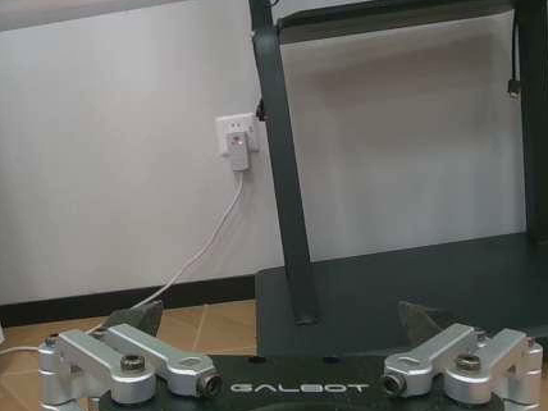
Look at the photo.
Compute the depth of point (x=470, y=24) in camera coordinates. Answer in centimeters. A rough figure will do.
108 cm
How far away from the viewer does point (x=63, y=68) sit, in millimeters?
1092 mm
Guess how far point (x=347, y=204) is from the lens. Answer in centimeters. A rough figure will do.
116 cm
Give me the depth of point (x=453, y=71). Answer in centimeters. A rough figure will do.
110 cm
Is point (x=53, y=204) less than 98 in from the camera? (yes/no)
Yes
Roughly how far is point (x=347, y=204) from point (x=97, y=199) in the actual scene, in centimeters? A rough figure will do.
58 cm
